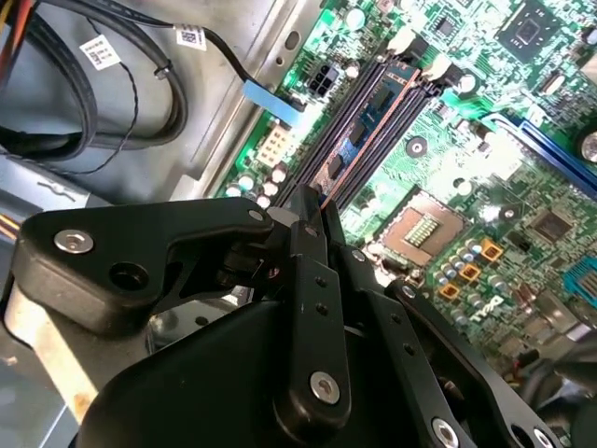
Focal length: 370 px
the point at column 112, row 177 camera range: 0.22 m
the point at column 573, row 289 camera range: 0.24 m
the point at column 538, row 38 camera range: 0.18 m
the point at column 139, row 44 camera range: 0.17 m
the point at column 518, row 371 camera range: 0.25 m
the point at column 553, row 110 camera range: 0.19 m
